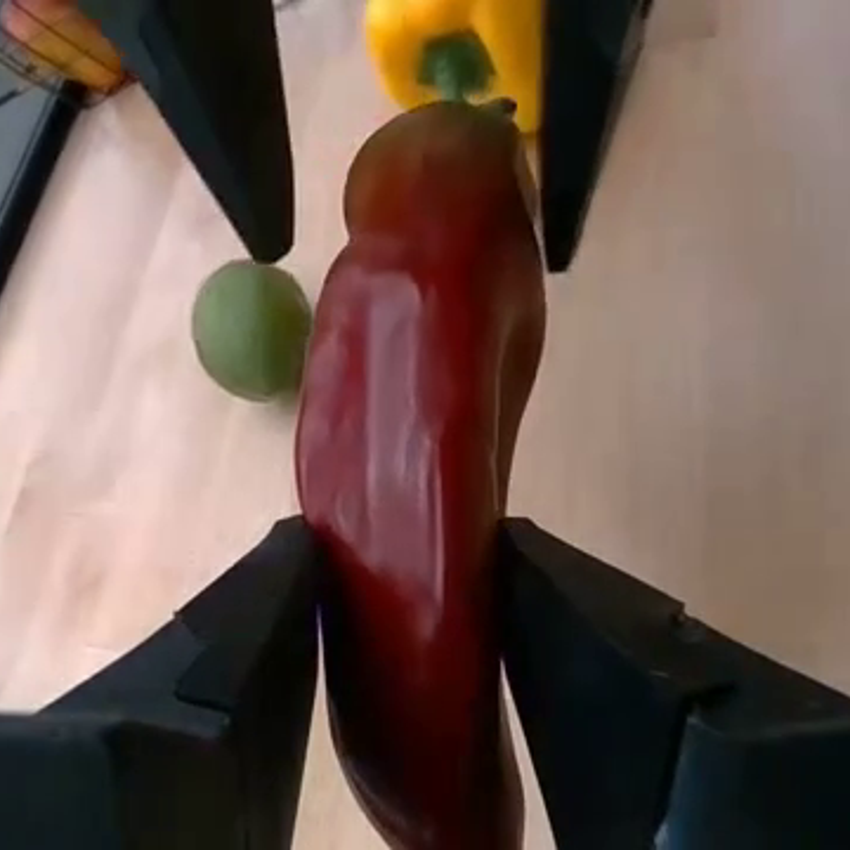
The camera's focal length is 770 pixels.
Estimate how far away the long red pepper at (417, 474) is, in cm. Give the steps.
Actual span ≈ 2.7 cm
Edge pixels: (298, 469), (505, 479)
Span in the image = √((505 − 298)² + (479 − 469)²) = 207 px
Depth = focal length × actual span ÷ span in the image = 770 × 2.7 ÷ 207 = 10.0 cm
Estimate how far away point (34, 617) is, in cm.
34.5
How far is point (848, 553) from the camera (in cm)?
17.2
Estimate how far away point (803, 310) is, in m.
0.200
